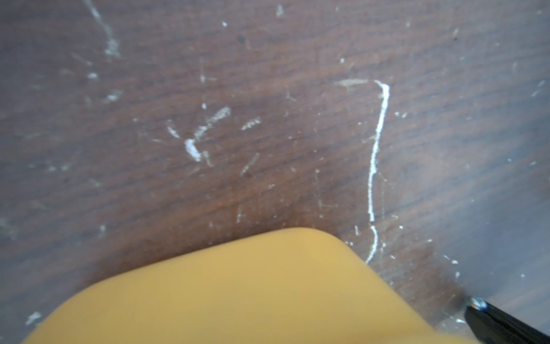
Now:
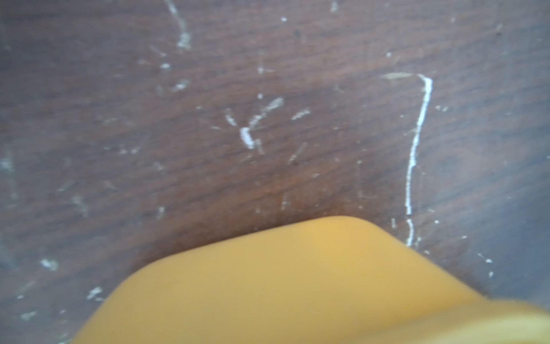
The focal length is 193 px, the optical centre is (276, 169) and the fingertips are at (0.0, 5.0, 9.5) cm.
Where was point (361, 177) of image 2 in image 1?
[320, 186]
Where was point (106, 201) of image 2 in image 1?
[36, 222]
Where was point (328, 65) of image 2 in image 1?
[277, 72]
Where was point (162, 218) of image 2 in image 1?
[104, 237]
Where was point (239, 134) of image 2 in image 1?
[184, 147]
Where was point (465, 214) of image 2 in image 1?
[430, 218]
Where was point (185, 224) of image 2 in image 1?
[131, 241]
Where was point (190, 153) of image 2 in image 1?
[129, 168]
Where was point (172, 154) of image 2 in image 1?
[109, 169]
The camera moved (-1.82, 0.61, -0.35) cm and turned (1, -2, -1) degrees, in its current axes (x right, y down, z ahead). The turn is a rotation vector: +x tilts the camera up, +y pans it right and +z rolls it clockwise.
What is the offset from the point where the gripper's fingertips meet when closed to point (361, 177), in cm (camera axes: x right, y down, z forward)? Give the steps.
In image 1: (320, 186)
Lens distortion: small
With the camera's turn undone = (320, 186) rotated by (-1, 2, 1) degrees = (327, 190)
Parallax in x = 327 − 361 = -34 px
Pixels from centre = 327 − 276 = 51 px
Depth = (focal length × move right − pixels from centre × move ahead) / parallax = (193 × (-1.82) − 51 × (-0.35)) / (-34) = (-351.26 − (-17.85)) / (-34) = -333.41 / (-34) = 9.8 cm
Right of the camera = (x − centre x) × depth / focal length = (361 − 276) × 9.8 / 193 = 4.3 cm
Down from the camera = (y − centre y) × depth / focal length = (177 − 169) × 9.8 / 193 = 0.4 cm
From the fingertips = (right, down, depth) − fingertips = (4.3, 0.4, 9.8) − (0.0, 5.0, 9.5) = (4.3, -4.6, 0.3) cm
Would closing now pinch that exact spot? no
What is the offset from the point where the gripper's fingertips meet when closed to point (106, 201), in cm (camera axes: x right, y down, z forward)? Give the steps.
In image 1: (36, 222)
Lens distortion: small
With the camera's turn undone = (36, 222) rotated by (-1, 2, 1) degrees = (51, 219)
Parallax in x = 51 − 106 = -55 px
Pixels from centre = 51 − 276 = -225 px
Depth = (focal length × move right − pixels from centre × move ahead) / parallax = (193 × (-1.82) − (-225) × (-0.35)) / (-55) = (-351.26 − 78.75) / (-55) = -430.01 / (-55) = 7.8 cm
Right of the camera = (x − centre x) × depth / focal length = (106 − 276) × 7.8 / 193 = -6.9 cm
Down from the camera = (y − centre y) × depth / focal length = (201 − 169) × 7.8 / 193 = 1.3 cm
From the fingertips = (right, down, depth) − fingertips = (-6.9, 1.3, 7.8) − (0.0, 5.0, 9.5) = (-6.9, -3.7, -1.7) cm
Would closing now pinch that exact spot? no
